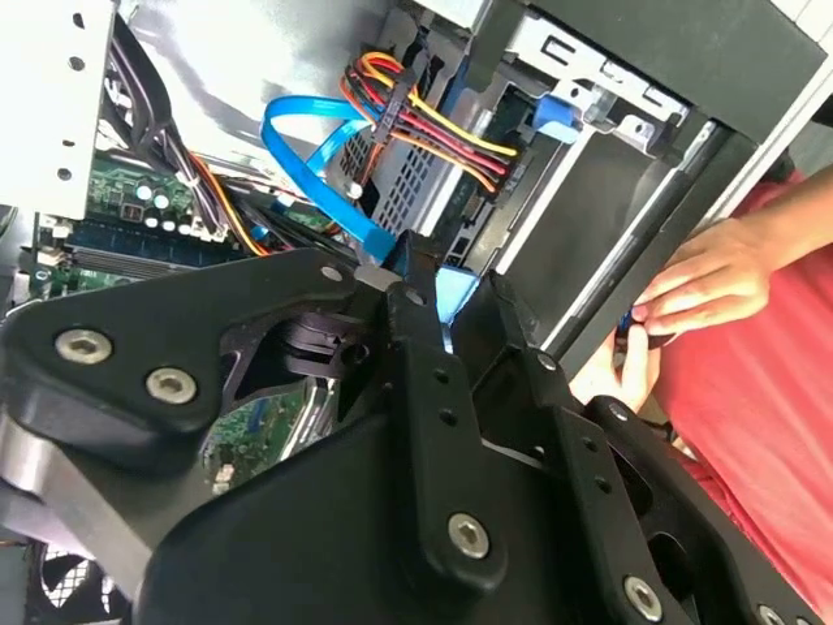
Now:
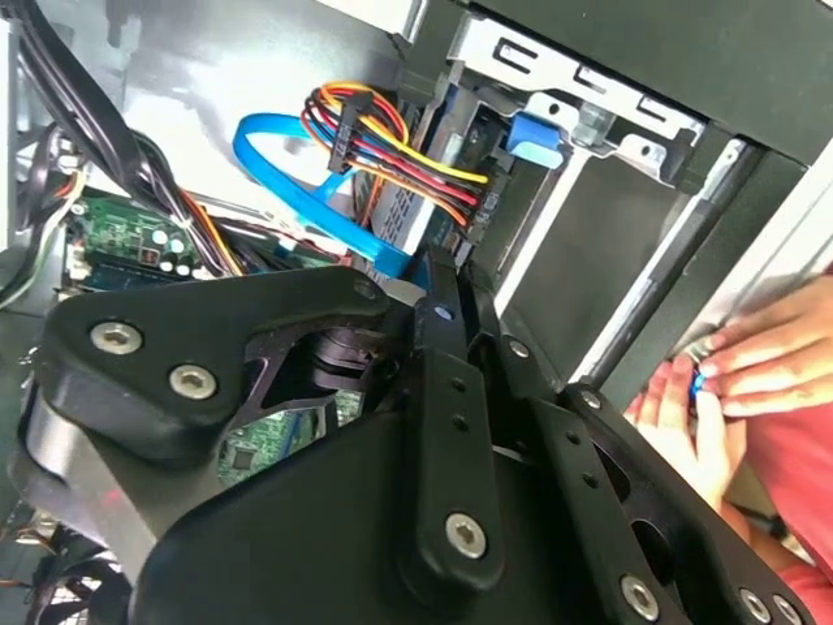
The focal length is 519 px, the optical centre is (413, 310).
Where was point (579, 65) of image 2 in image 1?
[606, 60]
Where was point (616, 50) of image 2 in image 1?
[637, 49]
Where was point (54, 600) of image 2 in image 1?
[48, 556]
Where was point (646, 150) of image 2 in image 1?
[639, 128]
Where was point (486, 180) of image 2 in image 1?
[515, 153]
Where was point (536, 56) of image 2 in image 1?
[574, 51]
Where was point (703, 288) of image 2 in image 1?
[672, 242]
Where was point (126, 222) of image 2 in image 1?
[105, 176]
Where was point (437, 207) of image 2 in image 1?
[466, 174]
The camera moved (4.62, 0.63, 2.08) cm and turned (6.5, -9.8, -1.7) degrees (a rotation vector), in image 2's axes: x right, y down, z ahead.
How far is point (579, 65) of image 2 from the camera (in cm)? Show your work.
In image 1: (606, 60)
Lens distortion: small
With the camera's turn undone = (606, 60) rotated by (-6.5, 9.8, 1.7) degrees = (710, 119)
Shift in x = 710 − 579 = 131 px
Pixels from centre = 710 − 413 = 297 px
Depth = (focal length × move right − pixels from centre × move ahead) / shift = (519 × 4.62 − 297 × 2.08) / 131 = (2397.78 − 617.76) / 131 = 1780.02 / 131 = 13.6 cm
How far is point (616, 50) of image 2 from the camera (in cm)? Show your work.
In image 1: (637, 49)
Lens distortion: small
With the camera's turn undone = (637, 49) rotated by (-6.5, 9.8, 1.7) degrees = (744, 107)
Shift in x = 744 − 616 = 128 px
Pixels from centre = 744 − 413 = 331 px
Depth = (focal length × move right − pixels from centre × move ahead) / shift = (519 × 4.62 − 331 × 2.08) / 128 = (2397.78 − 688.48) / 128 = 1709.3 / 128 = 13.4 cm
